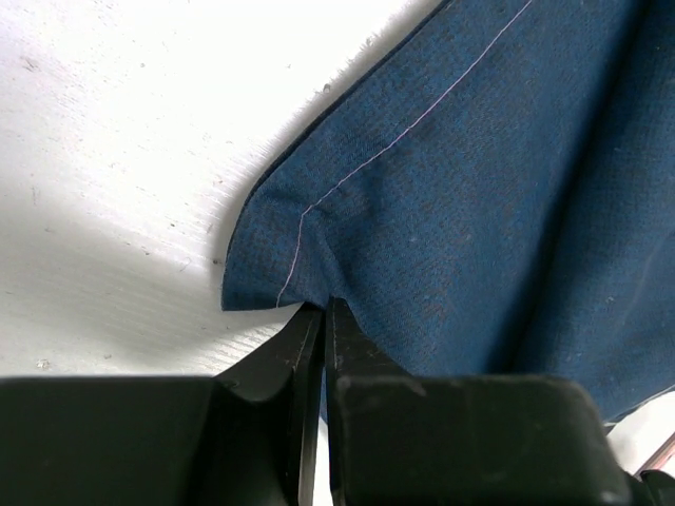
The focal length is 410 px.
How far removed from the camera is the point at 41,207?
101 millimetres

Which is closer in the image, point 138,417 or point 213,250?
point 138,417

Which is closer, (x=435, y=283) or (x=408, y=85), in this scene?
(x=408, y=85)

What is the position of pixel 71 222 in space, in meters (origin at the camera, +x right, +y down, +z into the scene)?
(-0.069, -0.009, 0.105)

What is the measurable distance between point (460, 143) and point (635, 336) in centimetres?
13.7

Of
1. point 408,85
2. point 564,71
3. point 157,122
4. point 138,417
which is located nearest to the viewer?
point 138,417

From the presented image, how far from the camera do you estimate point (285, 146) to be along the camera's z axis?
0.398 ft

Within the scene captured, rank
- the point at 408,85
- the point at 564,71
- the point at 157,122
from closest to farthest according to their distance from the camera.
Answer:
1. the point at 157,122
2. the point at 408,85
3. the point at 564,71

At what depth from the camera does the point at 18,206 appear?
0.099m

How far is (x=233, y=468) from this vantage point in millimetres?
40

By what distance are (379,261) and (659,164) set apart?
11.3cm

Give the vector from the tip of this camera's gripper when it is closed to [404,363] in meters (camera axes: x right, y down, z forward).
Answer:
(0.032, 0.026, 0.016)

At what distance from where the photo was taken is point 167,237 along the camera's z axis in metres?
0.117

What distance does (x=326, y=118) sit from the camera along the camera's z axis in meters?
0.121

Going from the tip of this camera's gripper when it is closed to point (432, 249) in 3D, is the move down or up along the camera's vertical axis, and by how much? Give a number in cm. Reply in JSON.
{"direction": "up", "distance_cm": 2.0}

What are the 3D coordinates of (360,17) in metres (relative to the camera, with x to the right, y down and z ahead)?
(0.006, -0.069, 0.117)

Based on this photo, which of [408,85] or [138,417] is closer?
[138,417]

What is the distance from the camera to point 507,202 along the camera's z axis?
6.25 inches

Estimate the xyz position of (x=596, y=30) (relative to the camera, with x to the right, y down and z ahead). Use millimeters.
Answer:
(91, -82, 145)

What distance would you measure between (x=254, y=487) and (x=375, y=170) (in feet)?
0.332

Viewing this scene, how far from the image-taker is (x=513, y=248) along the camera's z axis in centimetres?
17.0

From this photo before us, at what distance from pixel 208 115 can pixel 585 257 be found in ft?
0.500

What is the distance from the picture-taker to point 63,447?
30 mm

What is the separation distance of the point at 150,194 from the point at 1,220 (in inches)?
1.33

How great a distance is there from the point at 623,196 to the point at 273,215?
0.440ft

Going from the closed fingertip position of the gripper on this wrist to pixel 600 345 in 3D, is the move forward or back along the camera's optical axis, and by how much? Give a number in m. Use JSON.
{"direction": "forward", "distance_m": 0.033}

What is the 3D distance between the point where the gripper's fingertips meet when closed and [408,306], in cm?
3.1
